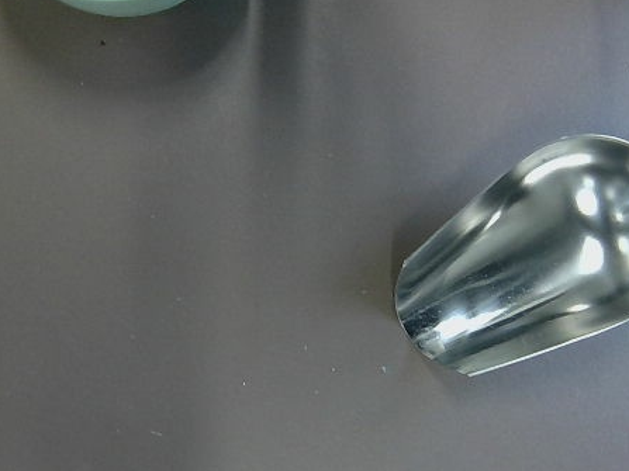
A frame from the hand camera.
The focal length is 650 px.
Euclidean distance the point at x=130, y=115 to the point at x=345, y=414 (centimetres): 19.9
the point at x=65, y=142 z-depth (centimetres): 35.3
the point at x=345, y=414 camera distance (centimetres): 34.4
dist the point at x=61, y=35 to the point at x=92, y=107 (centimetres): 4.4
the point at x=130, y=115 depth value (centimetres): 35.8
